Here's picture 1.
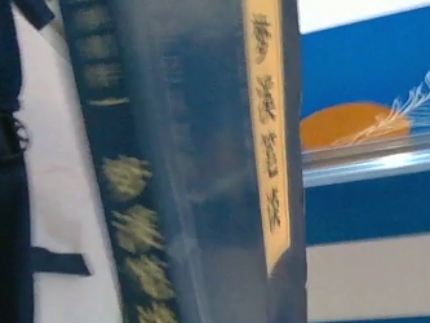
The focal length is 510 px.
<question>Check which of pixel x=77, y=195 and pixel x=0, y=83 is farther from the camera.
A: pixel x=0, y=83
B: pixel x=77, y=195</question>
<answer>B: pixel x=77, y=195</answer>
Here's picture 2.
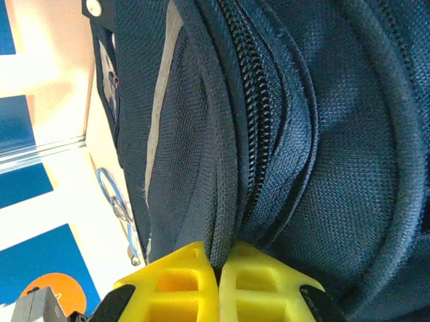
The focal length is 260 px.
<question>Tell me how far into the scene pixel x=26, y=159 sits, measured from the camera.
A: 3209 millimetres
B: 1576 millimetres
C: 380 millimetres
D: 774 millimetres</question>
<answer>D: 774 millimetres</answer>
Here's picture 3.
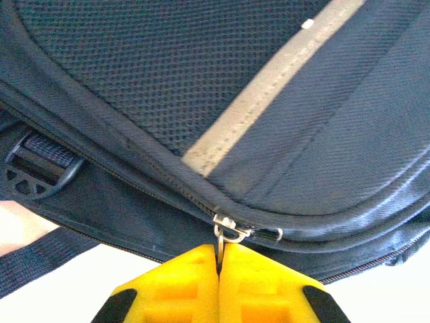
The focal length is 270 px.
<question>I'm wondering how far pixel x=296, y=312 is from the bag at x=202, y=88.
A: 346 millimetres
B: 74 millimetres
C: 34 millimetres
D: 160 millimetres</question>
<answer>B: 74 millimetres</answer>
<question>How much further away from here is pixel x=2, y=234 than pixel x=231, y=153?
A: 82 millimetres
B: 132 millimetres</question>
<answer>A: 82 millimetres</answer>
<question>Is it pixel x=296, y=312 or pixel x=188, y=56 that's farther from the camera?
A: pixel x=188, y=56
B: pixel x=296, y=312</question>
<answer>A: pixel x=188, y=56</answer>
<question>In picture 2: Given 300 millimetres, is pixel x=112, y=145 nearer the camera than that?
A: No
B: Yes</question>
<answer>A: No</answer>
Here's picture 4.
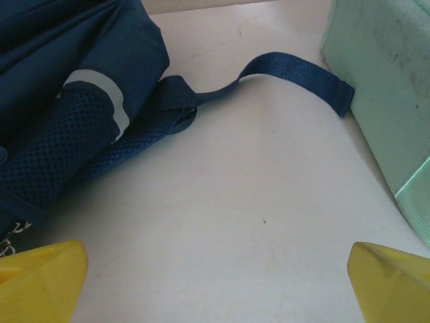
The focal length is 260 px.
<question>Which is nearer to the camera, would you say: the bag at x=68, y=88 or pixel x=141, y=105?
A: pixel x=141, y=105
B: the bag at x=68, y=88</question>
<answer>B: the bag at x=68, y=88</answer>
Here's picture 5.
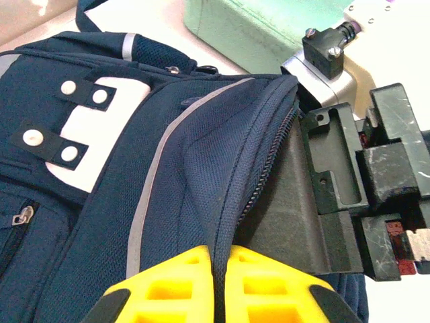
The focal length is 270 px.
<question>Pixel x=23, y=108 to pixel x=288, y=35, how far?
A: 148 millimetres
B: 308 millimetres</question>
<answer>B: 308 millimetres</answer>
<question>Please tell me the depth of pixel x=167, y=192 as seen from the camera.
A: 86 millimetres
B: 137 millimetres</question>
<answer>B: 137 millimetres</answer>
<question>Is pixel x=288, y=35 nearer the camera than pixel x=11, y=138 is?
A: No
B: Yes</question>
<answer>A: No</answer>
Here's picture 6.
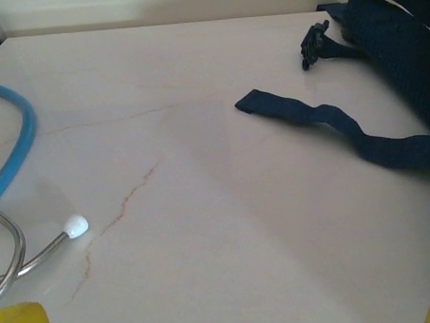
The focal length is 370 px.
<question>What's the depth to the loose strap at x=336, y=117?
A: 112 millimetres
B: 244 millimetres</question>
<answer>B: 244 millimetres</answer>
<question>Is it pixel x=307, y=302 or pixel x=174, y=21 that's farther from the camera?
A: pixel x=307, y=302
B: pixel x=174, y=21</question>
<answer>B: pixel x=174, y=21</answer>
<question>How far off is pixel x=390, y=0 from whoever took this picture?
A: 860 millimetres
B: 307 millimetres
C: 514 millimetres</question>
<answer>B: 307 millimetres</answer>
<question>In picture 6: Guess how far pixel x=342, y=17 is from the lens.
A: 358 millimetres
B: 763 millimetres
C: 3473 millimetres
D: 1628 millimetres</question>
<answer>A: 358 millimetres</answer>
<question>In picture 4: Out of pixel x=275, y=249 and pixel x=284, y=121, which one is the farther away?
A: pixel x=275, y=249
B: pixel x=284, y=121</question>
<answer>B: pixel x=284, y=121</answer>
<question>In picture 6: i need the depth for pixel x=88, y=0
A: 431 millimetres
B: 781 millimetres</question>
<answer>A: 431 millimetres</answer>
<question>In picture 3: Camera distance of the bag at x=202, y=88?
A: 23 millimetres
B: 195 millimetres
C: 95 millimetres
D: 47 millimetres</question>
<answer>C: 95 millimetres</answer>
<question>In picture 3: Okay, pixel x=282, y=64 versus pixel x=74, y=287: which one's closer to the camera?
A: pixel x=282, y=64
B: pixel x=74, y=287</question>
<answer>A: pixel x=282, y=64</answer>
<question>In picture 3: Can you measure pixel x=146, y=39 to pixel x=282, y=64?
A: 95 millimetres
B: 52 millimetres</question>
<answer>B: 52 millimetres</answer>
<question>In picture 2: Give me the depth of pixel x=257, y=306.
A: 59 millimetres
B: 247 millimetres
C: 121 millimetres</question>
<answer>A: 59 millimetres</answer>
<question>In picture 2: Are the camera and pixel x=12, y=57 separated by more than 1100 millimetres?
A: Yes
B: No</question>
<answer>B: No</answer>
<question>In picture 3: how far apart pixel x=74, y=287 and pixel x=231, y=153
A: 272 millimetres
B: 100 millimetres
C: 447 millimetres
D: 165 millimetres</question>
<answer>D: 165 millimetres</answer>
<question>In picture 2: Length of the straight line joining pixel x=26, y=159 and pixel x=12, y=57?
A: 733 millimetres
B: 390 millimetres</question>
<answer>B: 390 millimetres</answer>
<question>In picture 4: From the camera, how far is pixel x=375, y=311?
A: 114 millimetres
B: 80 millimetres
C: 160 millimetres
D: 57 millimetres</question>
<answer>B: 80 millimetres</answer>
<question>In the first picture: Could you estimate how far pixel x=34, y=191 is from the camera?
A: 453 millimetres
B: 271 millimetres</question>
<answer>A: 453 millimetres</answer>
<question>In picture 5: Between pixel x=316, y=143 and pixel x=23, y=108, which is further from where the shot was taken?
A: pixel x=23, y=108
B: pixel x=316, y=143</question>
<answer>A: pixel x=23, y=108</answer>
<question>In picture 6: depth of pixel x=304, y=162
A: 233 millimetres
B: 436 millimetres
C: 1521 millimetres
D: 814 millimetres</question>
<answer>A: 233 millimetres</answer>
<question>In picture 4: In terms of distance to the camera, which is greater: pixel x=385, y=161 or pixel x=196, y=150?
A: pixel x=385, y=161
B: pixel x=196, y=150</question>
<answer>B: pixel x=196, y=150</answer>
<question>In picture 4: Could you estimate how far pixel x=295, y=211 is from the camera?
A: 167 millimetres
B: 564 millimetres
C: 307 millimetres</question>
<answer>A: 167 millimetres</answer>
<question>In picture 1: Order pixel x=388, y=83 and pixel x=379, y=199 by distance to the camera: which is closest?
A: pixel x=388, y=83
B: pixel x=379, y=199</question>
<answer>A: pixel x=388, y=83</answer>
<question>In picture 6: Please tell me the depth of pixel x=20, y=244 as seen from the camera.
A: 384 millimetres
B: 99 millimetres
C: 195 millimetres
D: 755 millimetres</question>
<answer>C: 195 millimetres</answer>
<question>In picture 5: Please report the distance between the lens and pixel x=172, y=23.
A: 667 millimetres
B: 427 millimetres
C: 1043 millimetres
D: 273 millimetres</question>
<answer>B: 427 millimetres</answer>
